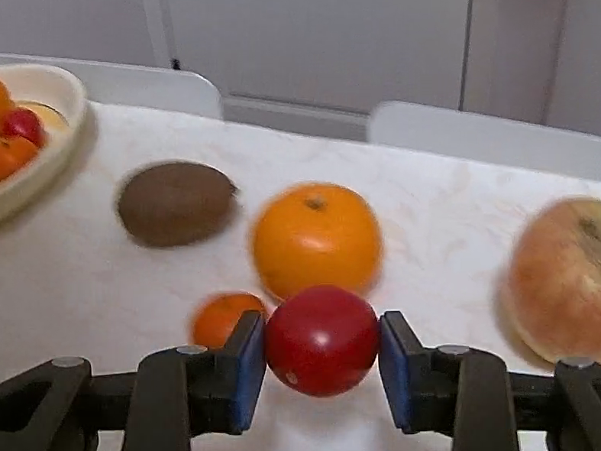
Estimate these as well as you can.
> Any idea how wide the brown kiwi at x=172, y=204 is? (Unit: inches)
2.5 inches
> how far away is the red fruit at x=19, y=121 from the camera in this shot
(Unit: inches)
14.3 inches
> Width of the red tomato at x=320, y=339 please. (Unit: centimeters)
2.7 centimeters
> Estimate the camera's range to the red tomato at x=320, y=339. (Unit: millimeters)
129 millimeters
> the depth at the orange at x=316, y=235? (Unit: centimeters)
24.4 centimeters
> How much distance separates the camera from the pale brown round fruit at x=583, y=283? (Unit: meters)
0.196 meters
